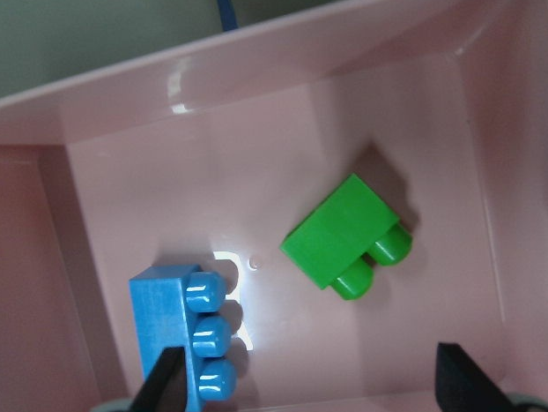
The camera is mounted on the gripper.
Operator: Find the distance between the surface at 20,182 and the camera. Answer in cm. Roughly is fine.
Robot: 29 cm
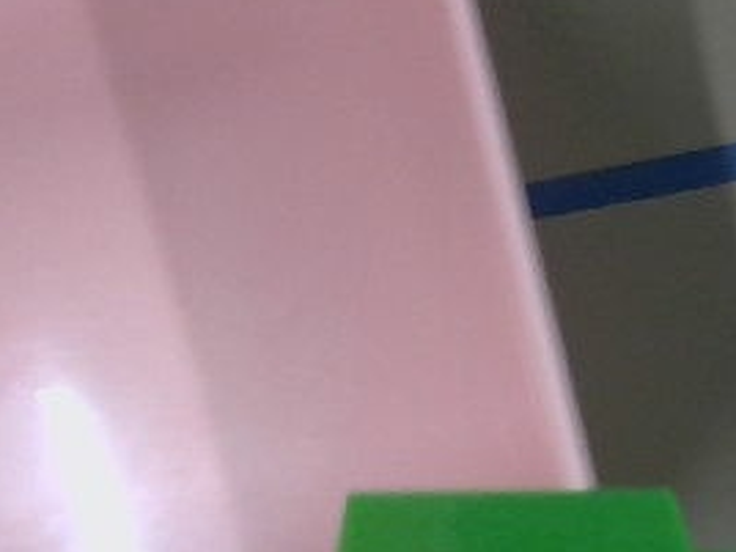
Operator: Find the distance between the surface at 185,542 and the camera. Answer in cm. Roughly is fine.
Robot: 36 cm
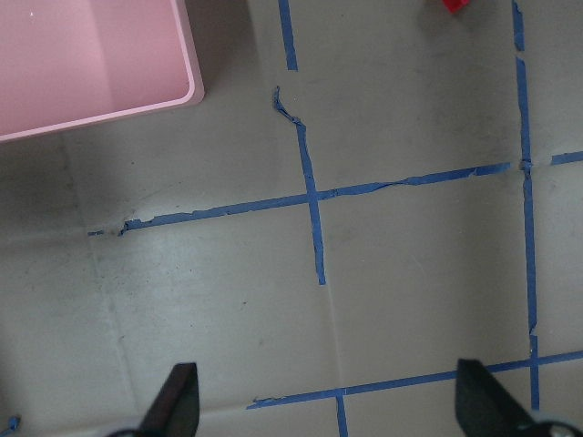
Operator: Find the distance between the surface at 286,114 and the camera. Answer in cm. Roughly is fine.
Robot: 45 cm
